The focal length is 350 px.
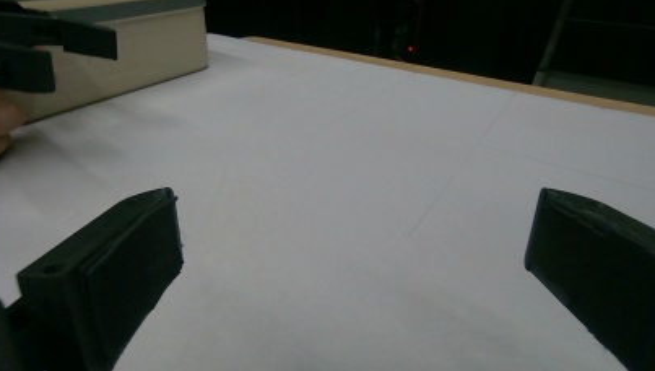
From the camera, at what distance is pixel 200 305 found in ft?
0.529

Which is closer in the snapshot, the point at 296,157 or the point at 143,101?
the point at 296,157

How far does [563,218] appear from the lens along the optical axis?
79 millimetres

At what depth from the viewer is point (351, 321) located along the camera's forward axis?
0.155m

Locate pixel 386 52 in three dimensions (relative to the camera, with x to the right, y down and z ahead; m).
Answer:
(0.322, -0.730, 1.955)

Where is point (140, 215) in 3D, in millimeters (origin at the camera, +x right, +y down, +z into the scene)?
(-39, 6, 73)

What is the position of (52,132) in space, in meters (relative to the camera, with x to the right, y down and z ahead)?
(-0.242, -0.047, 0.306)

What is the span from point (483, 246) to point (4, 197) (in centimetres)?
30.1

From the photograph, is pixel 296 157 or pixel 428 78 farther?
pixel 428 78

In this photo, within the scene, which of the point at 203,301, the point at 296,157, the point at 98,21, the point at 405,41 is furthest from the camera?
the point at 405,41

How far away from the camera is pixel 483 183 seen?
0.802 feet

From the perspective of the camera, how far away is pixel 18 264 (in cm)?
18.1

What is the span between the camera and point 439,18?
1.795 metres

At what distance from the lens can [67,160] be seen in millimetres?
267

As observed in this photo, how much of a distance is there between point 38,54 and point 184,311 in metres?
0.156

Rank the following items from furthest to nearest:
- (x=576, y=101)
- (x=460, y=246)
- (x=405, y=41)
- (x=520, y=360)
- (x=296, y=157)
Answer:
(x=405, y=41) > (x=576, y=101) > (x=296, y=157) > (x=460, y=246) > (x=520, y=360)

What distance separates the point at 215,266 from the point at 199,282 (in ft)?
0.040

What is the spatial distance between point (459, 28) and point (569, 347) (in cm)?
182.7

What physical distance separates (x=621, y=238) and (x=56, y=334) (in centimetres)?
10.0

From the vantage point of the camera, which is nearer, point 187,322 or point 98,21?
point 187,322

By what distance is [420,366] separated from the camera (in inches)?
5.44

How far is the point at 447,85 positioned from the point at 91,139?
367 mm

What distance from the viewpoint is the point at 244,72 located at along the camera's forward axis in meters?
0.447
